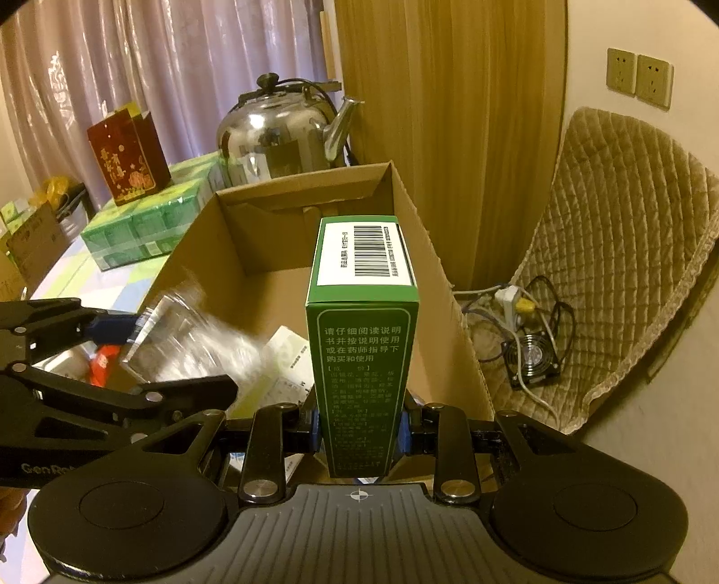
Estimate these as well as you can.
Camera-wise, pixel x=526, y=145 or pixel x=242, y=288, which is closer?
pixel x=242, y=288

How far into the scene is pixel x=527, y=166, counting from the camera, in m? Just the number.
0.676

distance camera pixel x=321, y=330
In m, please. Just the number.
0.081

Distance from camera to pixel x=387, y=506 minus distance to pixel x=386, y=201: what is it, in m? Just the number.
-0.325

